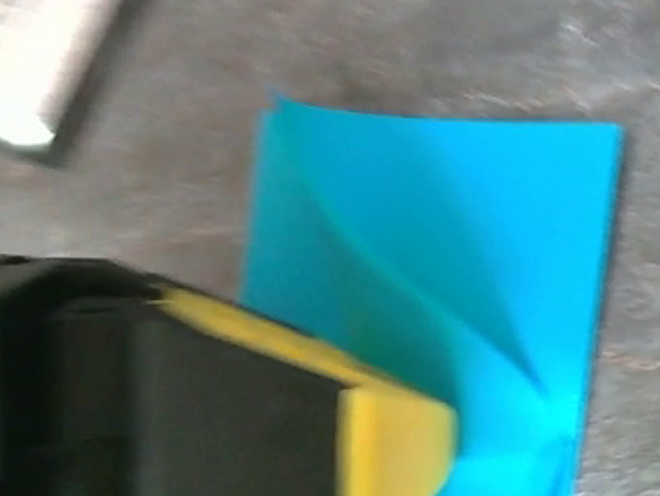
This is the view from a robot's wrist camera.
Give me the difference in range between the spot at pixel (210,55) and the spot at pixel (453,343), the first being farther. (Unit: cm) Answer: 5.3
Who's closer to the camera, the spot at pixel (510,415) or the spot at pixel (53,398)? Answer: spot at pixel (53,398)
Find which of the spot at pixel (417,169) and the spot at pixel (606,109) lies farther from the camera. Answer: spot at pixel (417,169)
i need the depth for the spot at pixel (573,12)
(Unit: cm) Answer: 14.5
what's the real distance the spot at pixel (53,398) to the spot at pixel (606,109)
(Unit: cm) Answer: 10.8
